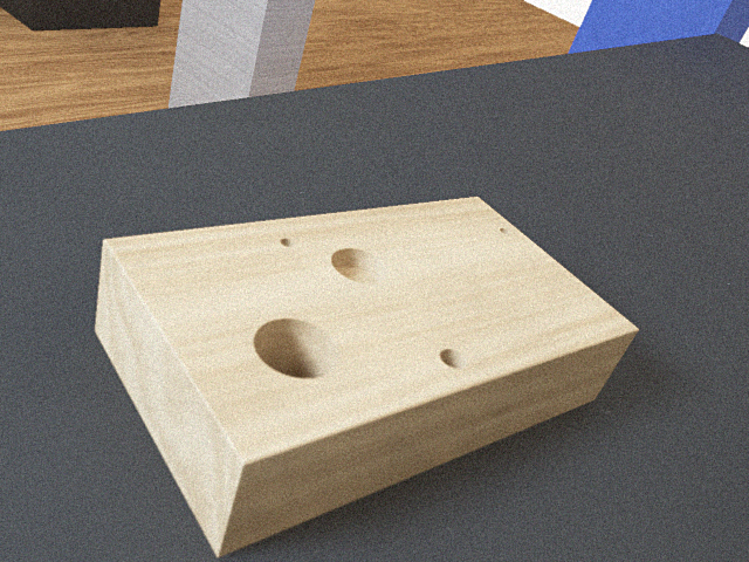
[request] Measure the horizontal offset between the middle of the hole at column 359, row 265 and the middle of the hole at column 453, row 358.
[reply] 0.053 metres
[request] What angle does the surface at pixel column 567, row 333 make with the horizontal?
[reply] 0°
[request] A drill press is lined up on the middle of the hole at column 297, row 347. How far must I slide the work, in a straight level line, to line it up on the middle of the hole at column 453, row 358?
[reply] 0.053 metres
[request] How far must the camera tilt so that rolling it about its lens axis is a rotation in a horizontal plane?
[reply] 57°
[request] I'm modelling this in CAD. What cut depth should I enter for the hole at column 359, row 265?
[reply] 0.009 metres
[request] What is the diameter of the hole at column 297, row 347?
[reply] 0.027 metres
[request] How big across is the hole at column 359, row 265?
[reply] 0.022 metres
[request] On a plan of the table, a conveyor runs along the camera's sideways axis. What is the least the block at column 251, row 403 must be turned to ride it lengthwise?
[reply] 36°
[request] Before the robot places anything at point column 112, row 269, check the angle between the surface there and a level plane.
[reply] 90°
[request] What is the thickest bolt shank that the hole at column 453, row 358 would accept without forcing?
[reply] 0.010 metres
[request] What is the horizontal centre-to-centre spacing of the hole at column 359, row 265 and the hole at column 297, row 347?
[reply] 0.056 metres
